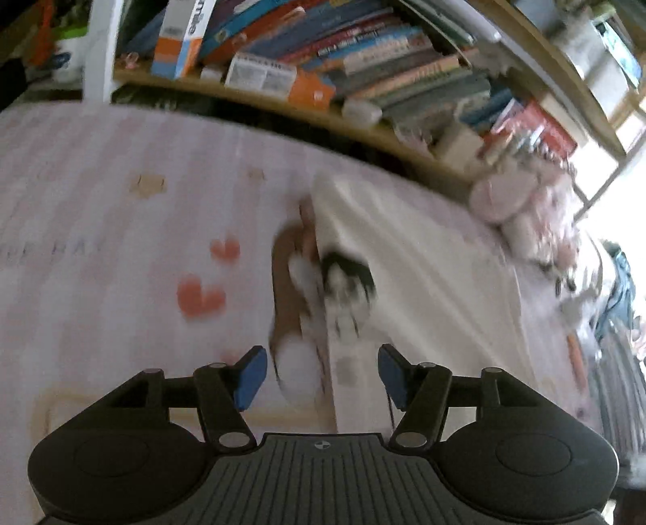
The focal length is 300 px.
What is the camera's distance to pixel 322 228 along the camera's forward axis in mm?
239

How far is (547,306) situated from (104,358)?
584 millimetres

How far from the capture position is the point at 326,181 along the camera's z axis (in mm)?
251

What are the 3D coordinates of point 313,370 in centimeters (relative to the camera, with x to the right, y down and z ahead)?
(-0.7, 6.2, 19.7)

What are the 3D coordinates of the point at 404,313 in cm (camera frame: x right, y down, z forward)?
(6.2, 2.7, 22.2)

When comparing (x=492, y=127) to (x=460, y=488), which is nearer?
(x=460, y=488)

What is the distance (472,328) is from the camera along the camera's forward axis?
24.6 cm

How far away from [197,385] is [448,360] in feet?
0.661

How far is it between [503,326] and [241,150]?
1.130ft

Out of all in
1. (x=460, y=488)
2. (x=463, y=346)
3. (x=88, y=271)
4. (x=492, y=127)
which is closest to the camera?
(x=460, y=488)

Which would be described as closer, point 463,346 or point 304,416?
point 304,416

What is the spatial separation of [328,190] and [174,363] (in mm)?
179

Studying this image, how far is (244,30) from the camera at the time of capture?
0.302 metres

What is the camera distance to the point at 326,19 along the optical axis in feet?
0.985

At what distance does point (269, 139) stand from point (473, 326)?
12.52 inches

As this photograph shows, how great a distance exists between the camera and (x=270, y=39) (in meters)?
0.319

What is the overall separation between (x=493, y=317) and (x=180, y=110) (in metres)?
0.498

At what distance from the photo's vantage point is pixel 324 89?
34.7cm

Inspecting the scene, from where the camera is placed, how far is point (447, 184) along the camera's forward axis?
0.463 metres

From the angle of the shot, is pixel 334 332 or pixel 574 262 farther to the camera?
pixel 574 262

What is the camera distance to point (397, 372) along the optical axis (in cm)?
11.1

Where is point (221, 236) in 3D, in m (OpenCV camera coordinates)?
(-0.082, -0.033, 0.232)

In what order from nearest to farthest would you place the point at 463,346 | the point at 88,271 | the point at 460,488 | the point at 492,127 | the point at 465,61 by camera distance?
the point at 460,488 < the point at 88,271 < the point at 463,346 < the point at 465,61 < the point at 492,127
